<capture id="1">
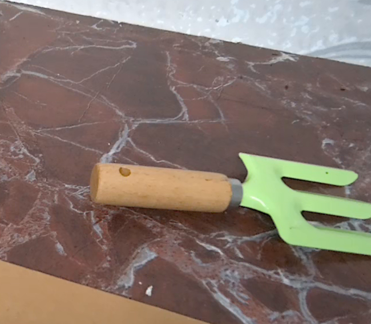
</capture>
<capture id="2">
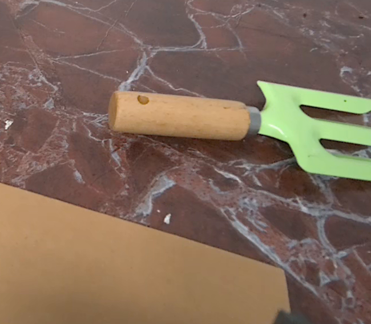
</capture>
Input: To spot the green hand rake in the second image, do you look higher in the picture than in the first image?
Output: yes
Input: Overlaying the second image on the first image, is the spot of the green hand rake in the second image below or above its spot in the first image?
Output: above
